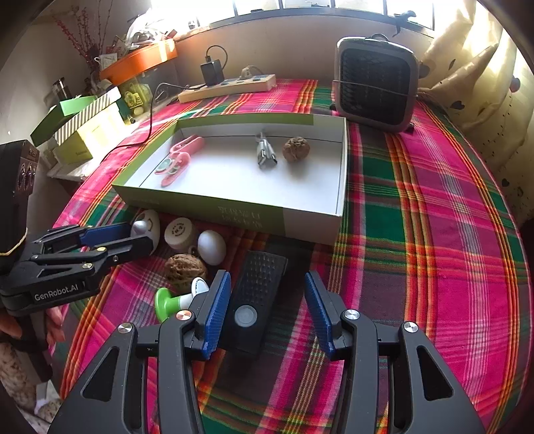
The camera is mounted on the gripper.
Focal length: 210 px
Which side of the image centre has room free of the walnut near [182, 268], left or right?

Right.

Does the left side of the frame lie nearer to the walnut than the right side does?

Yes.

With equal real widths, which would appear wider in the image: the walnut or the power strip?

The walnut.

